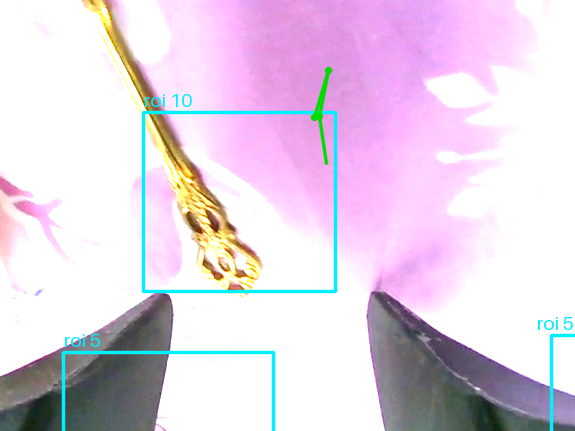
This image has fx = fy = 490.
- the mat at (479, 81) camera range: 9.8 cm
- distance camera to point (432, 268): 13.8 cm
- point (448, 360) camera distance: 9.1 cm
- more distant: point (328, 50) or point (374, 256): point (374, 256)
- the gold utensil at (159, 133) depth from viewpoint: 11.5 cm
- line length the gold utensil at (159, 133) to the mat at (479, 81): 7.1 cm
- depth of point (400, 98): 10.2 cm
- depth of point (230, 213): 13.4 cm
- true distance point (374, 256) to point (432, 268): 1.7 cm
